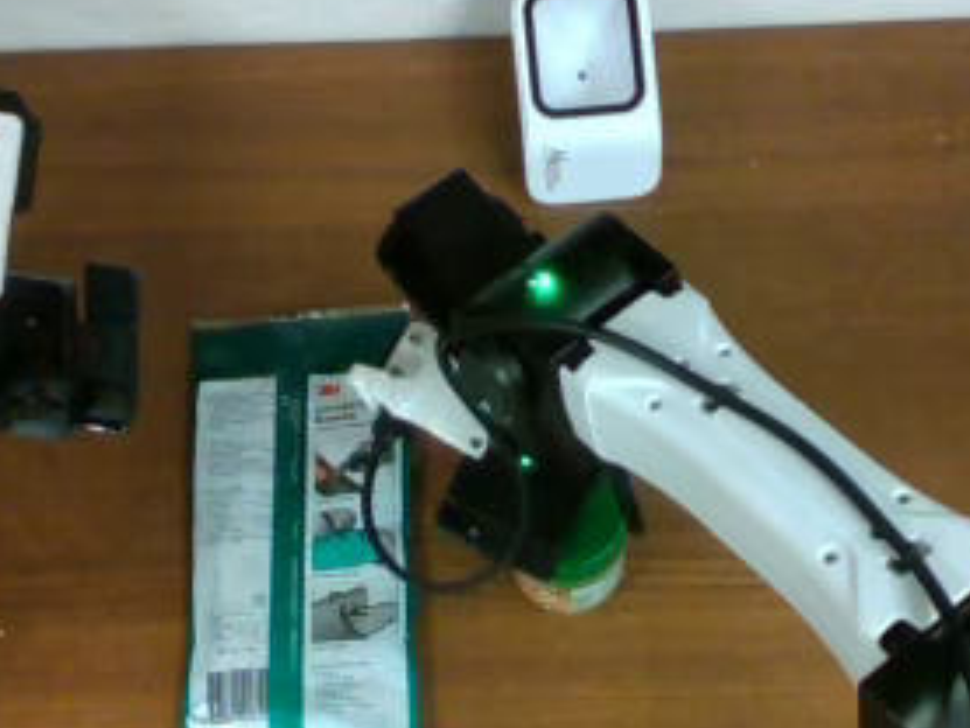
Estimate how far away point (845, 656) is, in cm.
55.5
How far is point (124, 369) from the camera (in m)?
0.65
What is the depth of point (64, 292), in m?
0.61
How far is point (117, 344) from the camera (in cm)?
64.2
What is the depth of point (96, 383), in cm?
64.8
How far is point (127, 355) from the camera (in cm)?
64.4
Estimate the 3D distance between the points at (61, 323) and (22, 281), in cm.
2.1
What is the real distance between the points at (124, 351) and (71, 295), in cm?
3.4
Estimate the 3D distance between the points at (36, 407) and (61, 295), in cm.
4.7
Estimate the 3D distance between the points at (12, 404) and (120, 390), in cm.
4.3
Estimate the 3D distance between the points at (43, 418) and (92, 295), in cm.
5.3
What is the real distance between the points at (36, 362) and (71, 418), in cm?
2.7
